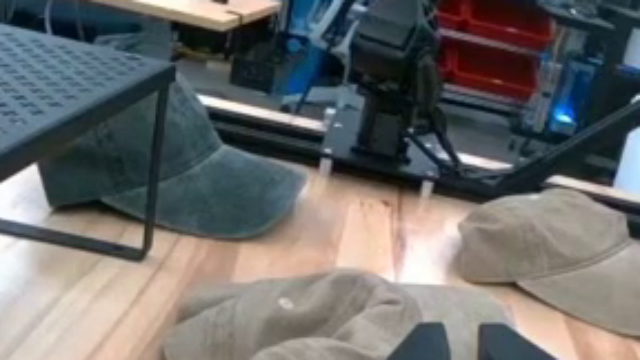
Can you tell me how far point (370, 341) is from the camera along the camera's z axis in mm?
361

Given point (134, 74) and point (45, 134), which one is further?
point (134, 74)

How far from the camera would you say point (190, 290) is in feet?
1.570

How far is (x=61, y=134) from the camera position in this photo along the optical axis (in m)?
0.321

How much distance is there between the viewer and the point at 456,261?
1.968 ft

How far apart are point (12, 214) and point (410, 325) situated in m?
0.307

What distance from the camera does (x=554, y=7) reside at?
4222mm

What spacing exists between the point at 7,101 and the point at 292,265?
0.261 m

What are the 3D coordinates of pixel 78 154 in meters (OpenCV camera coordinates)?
(-0.173, -0.017, 0.548)

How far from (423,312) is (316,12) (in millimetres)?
3914

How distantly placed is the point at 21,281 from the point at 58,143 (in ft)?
0.546

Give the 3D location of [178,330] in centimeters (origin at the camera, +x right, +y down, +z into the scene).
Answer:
(-7.6, 8.3, 40.0)

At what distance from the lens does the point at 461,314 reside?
0.417 m

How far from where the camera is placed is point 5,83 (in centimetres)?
34.7

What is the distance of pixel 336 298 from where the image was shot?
1.311 feet

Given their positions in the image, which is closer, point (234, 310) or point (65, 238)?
point (234, 310)

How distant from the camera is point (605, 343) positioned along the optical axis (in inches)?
19.96

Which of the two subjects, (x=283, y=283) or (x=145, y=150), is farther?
(x=145, y=150)

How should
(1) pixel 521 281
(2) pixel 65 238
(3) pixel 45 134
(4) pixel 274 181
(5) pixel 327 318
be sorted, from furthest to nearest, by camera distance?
(4) pixel 274 181 → (1) pixel 521 281 → (2) pixel 65 238 → (5) pixel 327 318 → (3) pixel 45 134

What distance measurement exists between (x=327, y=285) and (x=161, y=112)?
0.501ft

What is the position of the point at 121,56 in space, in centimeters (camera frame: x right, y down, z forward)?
(-11.5, -7.1, 44.6)

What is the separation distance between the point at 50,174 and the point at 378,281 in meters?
0.272

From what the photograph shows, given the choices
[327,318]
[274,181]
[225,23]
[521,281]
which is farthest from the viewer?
[225,23]
